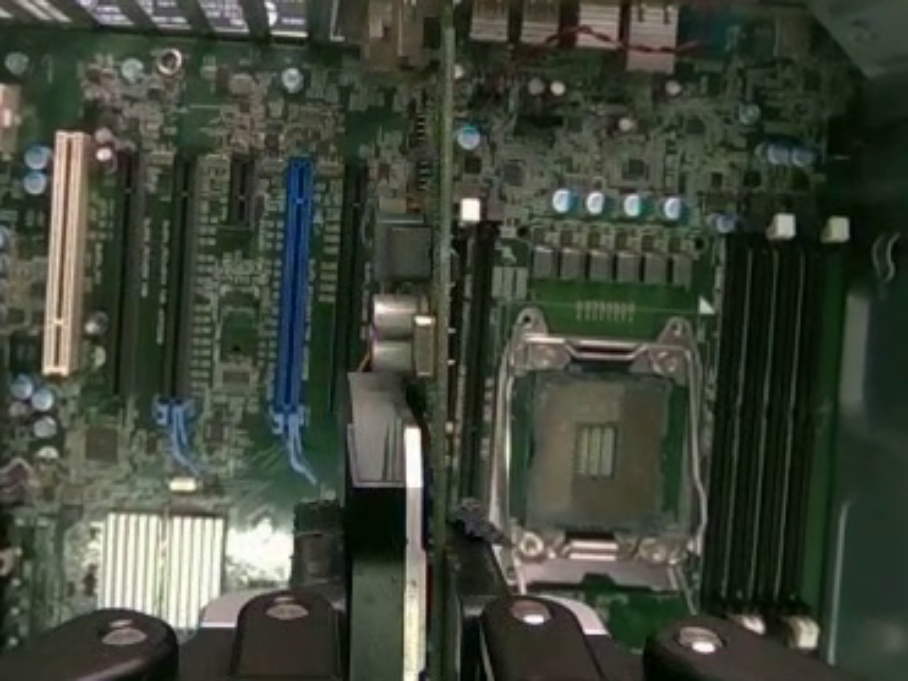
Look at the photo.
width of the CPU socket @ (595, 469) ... 3.0 inches
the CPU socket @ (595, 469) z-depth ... 14.0 inches
